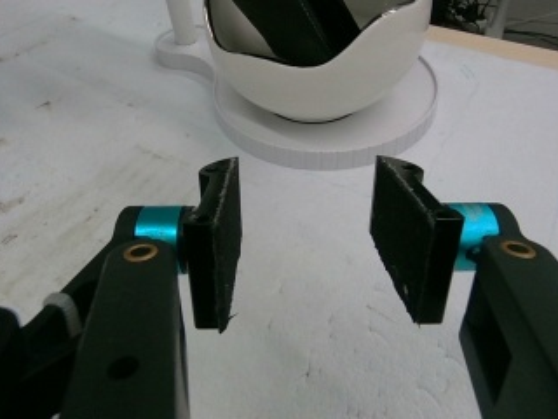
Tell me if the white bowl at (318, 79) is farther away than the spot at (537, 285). Yes.
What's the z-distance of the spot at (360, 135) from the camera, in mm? 243 mm.
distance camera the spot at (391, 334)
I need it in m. 0.17 m.
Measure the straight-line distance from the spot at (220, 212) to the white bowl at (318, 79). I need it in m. 0.14 m.
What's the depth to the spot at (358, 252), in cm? 20 cm.
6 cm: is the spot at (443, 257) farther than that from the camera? Yes.
